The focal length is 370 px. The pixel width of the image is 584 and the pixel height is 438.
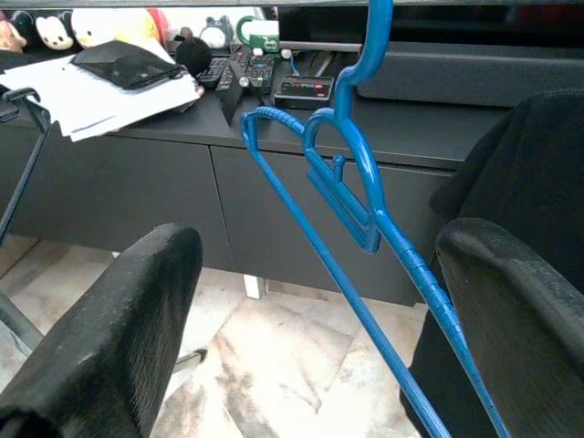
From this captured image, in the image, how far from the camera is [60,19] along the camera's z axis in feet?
2.704

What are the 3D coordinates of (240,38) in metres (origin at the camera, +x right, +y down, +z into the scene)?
(-0.120, -0.399, 0.816)

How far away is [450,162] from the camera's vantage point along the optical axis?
1.659 ft

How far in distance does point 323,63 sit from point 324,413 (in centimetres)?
73.2

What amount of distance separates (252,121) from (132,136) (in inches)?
14.91

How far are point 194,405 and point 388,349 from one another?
775 mm

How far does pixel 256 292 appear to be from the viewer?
0.991m

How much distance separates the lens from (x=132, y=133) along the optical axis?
60.5 cm

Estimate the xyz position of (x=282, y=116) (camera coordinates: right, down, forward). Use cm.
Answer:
(-0.9, -7.0, 25.4)

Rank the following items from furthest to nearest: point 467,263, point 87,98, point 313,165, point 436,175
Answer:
point 87,98, point 436,175, point 313,165, point 467,263

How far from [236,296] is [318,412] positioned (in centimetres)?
36.9

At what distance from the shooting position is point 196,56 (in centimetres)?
70.8

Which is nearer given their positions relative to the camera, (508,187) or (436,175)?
(508,187)

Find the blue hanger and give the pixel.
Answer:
(356, 201)

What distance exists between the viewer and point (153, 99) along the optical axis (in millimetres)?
610

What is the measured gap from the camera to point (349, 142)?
170mm

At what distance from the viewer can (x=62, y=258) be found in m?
1.147

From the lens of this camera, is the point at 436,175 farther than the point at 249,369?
No
